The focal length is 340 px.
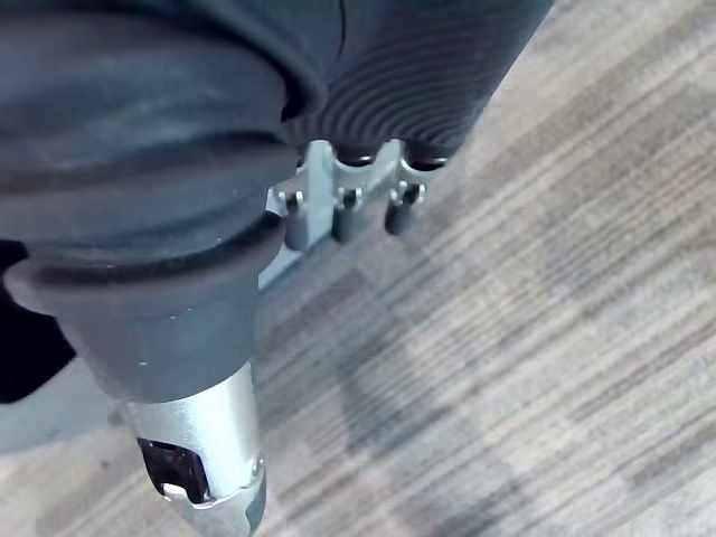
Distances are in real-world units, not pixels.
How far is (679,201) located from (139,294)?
1.400 ft

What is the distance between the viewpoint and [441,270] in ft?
1.153

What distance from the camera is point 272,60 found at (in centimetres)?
6.0

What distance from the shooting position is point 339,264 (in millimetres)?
379

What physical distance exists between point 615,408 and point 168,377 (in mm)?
371

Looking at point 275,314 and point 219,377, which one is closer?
point 219,377

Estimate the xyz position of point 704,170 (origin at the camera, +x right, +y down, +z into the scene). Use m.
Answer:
(0.327, -0.103, 0.304)

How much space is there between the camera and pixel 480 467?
1.064 ft

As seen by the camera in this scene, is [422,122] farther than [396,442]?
No

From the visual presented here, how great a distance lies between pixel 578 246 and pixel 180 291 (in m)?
0.361

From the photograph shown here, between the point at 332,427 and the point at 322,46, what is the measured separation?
359mm

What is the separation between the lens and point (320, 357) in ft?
1.223

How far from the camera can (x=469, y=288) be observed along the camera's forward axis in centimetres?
34.3

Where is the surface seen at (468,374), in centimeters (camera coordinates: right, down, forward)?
(11.8, 9.1, 33.5)

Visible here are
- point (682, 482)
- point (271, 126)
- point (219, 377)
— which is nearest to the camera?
point (271, 126)

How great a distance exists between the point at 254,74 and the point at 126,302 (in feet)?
0.163

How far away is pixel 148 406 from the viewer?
0.087 metres

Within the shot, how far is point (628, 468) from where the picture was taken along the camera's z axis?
0.971 feet

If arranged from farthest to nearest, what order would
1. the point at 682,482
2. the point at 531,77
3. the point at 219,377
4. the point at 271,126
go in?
the point at 531,77, the point at 682,482, the point at 219,377, the point at 271,126

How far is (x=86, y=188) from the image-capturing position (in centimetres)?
5.4

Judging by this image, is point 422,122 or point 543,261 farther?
point 543,261

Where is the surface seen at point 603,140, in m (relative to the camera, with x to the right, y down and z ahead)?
(0.248, -0.138, 0.327)

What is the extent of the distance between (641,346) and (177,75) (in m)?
0.394
